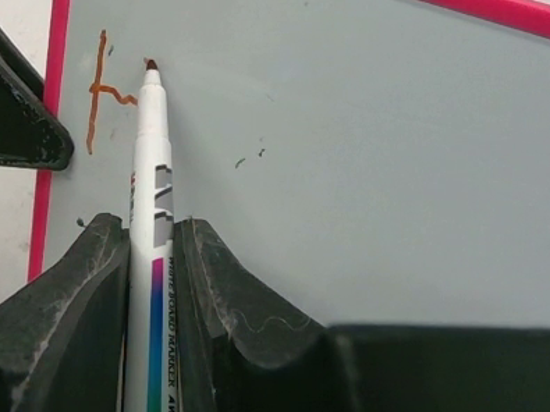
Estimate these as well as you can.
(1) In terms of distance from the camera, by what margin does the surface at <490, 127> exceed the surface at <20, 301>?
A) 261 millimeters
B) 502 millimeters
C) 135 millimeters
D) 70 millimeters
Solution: D)
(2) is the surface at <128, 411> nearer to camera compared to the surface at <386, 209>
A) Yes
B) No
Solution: A)
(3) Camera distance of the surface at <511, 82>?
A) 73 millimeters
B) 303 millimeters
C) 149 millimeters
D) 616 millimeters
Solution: C)
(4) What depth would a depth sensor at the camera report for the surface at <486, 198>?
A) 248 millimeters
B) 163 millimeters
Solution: B)
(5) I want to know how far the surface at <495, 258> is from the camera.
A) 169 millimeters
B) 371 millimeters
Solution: A)
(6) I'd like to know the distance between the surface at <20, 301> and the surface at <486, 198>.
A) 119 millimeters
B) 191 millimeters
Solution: A)
